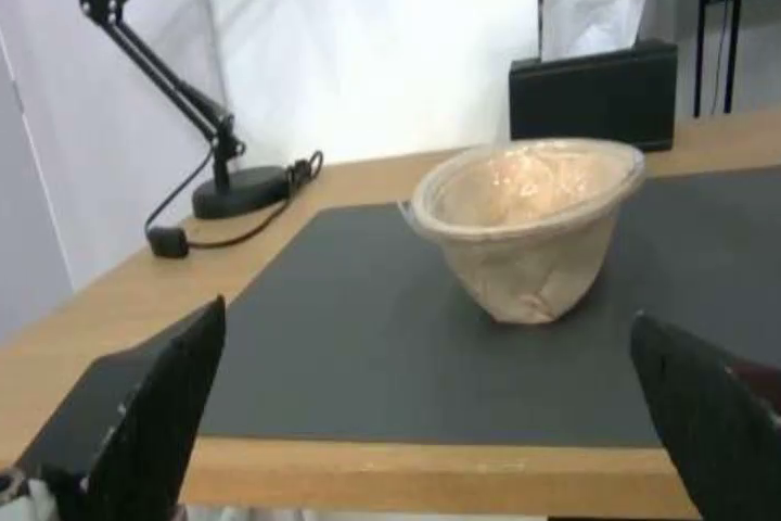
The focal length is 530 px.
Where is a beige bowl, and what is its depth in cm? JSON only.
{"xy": [511, 246], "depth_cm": 29.8}
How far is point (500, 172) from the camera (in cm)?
43.9
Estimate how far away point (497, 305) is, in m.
0.35
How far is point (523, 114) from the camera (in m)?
0.66
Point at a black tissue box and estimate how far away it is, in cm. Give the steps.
Position in the image: (615, 94)
Edges: (509, 95), (674, 95)
Size in the image = 674 - 509 = 165 px
Real size ≈ 19.4 cm
Depth = focal length × real size / size in the image = 530 × 19.4 / 165 = 62.3 cm
